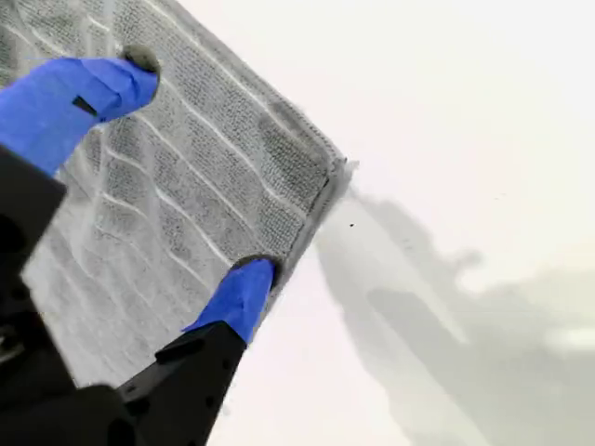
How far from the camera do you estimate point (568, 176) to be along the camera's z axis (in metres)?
0.124

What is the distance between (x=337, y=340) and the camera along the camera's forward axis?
186 mm

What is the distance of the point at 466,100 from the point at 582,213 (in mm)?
48

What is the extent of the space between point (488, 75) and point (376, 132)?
1.56 inches

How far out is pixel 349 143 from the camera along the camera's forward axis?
0.156m

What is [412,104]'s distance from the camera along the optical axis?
14.4cm

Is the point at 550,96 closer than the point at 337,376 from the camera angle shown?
Yes

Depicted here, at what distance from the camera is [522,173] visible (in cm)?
13.2

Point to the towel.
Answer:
[168,185]

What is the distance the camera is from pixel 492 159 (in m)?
0.136

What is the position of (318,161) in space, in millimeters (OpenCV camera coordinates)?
(6, -22, 154)

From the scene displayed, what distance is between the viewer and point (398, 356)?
0.564ft

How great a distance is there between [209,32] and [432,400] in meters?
0.167

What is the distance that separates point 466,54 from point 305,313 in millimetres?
121

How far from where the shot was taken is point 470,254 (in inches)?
5.86

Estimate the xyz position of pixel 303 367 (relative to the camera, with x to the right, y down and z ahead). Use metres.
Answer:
(0.001, 0.069, 0.199)
